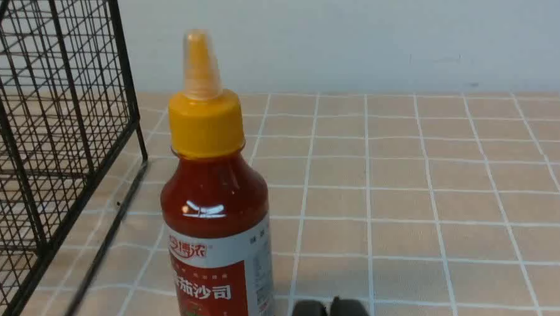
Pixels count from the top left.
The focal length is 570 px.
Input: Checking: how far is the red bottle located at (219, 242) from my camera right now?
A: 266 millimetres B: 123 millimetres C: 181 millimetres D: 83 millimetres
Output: A: 266 millimetres
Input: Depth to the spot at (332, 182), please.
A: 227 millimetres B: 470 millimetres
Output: B: 470 millimetres
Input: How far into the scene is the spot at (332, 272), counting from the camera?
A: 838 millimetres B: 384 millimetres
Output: B: 384 millimetres
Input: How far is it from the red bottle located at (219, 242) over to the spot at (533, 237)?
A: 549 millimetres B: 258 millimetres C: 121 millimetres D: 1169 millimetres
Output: B: 258 millimetres
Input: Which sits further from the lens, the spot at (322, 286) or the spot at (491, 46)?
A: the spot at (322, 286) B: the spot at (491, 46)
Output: B: the spot at (491, 46)
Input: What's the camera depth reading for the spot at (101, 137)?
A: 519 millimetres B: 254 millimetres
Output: A: 519 millimetres
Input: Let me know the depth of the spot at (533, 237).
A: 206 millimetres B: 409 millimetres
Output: B: 409 millimetres
